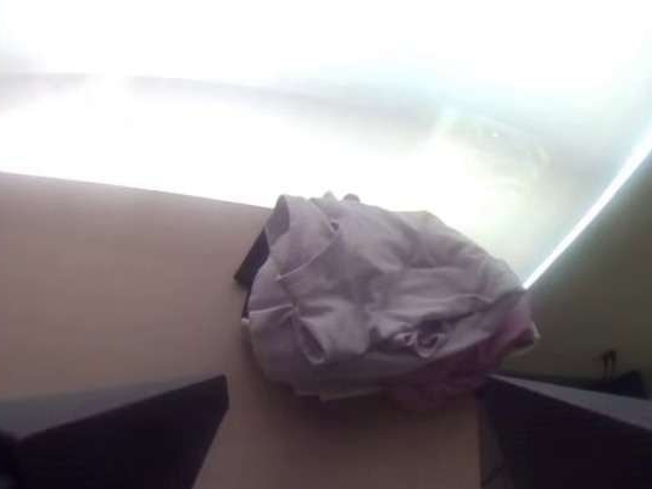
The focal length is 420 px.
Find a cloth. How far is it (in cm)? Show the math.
Pixel: (380, 295)
Endpoints: (252, 282), (501, 326)
Size in pixels = √((501 − 252)² + (326 − 282)²) = 253 px
Physical size ≈ 29.0 cm
Distance = focal length × physical size / size in pixels = 420 × 29.0 / 253 = 48.1 cm
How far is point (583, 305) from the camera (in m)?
1.044
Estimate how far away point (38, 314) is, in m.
0.431
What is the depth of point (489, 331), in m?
0.463
